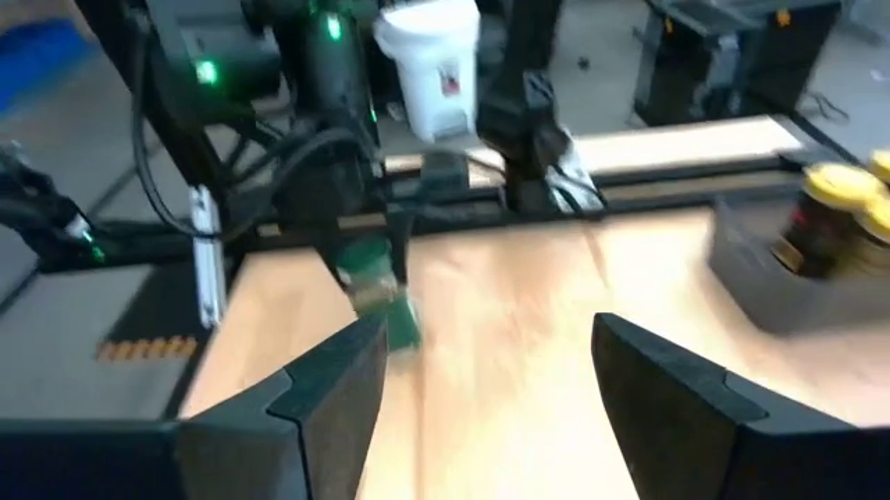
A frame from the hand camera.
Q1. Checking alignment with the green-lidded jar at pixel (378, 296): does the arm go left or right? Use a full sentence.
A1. In this image, the green-lidded jar at pixel (378, 296) sits on the gripper's left.

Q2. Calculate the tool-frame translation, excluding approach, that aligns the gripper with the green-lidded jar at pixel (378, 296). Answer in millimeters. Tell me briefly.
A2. Shift 67mm left and 107mm down.

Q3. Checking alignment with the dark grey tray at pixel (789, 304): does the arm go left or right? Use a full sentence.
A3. In this image, the dark grey tray at pixel (789, 304) sits on the gripper's right.

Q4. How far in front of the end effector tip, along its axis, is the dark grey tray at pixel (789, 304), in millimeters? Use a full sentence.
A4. The fingertips would draw even with the dark grey tray at pixel (789, 304) after a forward move of 236mm.

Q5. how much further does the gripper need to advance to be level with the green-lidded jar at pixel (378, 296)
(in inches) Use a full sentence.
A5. To be level with the green-lidded jar at pixel (378, 296), the gripper must still advance 9.1in.

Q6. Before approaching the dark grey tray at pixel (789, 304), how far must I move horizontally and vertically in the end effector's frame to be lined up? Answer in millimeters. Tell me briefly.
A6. The gripper should go 272mm right and 117mm down.

